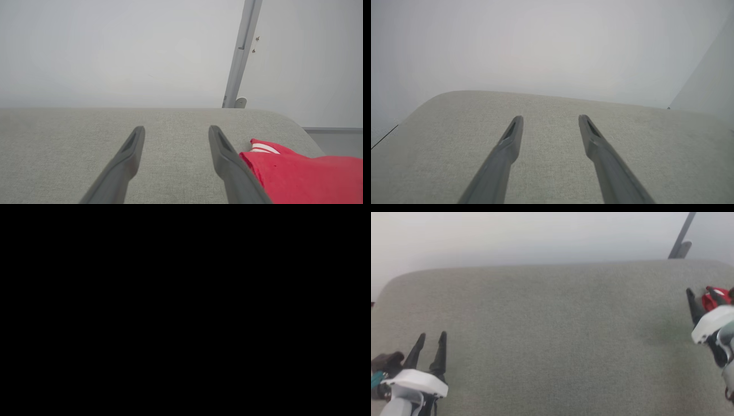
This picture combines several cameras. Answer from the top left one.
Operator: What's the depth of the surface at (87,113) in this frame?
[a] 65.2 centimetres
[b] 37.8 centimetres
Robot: [b] 37.8 centimetres
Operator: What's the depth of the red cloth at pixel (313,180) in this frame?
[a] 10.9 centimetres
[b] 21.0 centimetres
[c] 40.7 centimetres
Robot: [b] 21.0 centimetres
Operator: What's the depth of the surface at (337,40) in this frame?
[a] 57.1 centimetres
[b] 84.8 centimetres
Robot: [a] 57.1 centimetres
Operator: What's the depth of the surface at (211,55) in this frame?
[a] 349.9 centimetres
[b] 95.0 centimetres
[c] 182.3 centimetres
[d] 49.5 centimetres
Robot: [d] 49.5 centimetres
